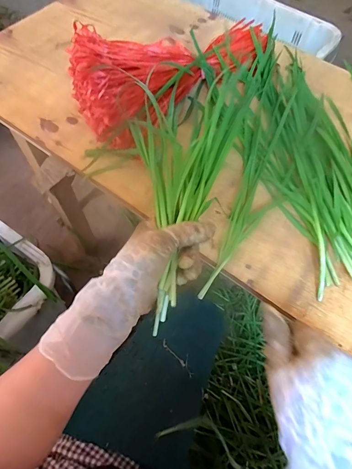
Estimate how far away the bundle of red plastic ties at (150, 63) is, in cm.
50.5
